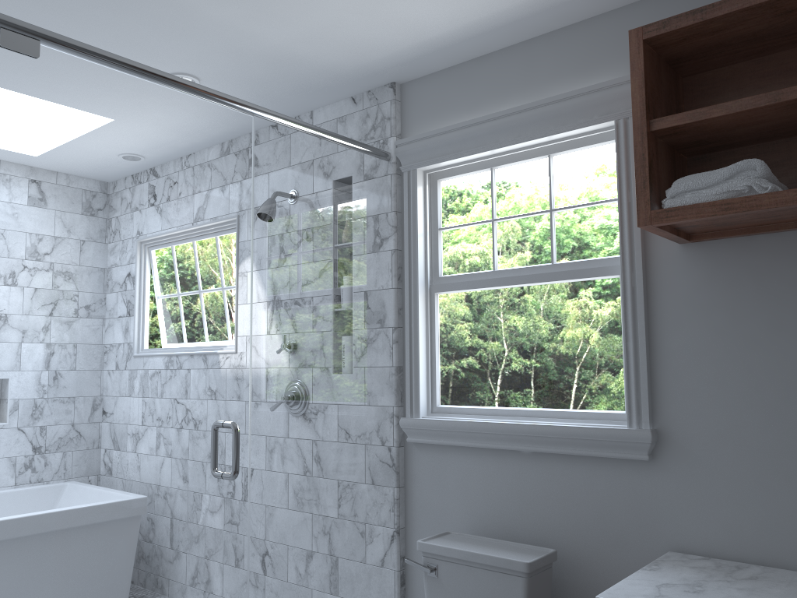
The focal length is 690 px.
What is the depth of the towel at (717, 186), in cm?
189.7
